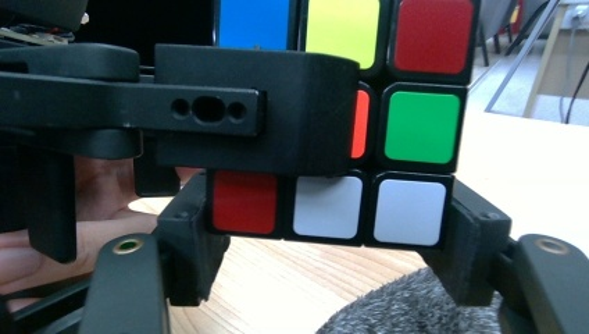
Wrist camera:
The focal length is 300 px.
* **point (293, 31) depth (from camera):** 6.2 cm
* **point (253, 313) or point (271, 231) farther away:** point (253, 313)
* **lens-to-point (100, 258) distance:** 6.0 cm
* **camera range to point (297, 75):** 5.3 cm
